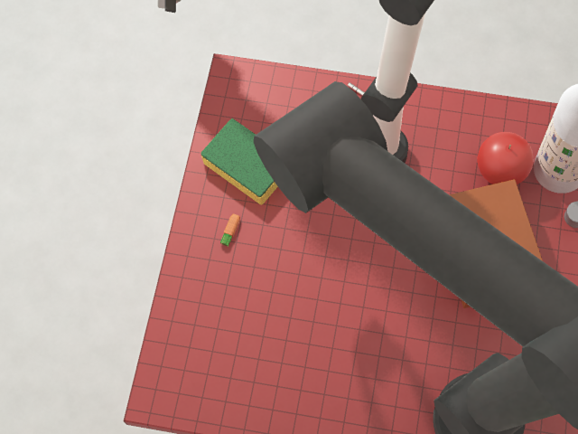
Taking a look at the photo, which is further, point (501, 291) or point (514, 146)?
point (514, 146)

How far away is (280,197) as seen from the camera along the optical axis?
148.4cm

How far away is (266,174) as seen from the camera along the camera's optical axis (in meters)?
1.460

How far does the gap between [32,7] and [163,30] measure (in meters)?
0.319

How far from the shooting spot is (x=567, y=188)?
4.755 ft

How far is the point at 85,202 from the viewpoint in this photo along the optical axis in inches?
87.95

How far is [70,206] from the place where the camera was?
2.232 m

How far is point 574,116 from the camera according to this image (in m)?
1.283

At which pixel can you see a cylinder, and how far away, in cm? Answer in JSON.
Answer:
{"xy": [577, 214], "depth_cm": 142.8}

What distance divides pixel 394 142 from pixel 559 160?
0.225m

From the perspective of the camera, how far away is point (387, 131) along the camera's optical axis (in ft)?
4.545

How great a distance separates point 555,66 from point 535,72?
5.0 centimetres

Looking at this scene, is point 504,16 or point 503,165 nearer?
point 503,165

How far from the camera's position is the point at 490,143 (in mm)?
1429

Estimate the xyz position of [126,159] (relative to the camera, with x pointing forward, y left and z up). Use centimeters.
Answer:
(226.7, 35.5, 12.6)

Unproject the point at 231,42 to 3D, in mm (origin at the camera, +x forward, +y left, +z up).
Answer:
(2364, 131, 401)

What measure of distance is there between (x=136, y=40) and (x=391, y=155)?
1534mm

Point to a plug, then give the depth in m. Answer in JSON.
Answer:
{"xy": [230, 230], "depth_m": 1.455}

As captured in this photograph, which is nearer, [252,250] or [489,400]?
[489,400]

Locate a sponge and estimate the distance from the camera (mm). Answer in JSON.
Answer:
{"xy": [239, 161], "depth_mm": 1470}
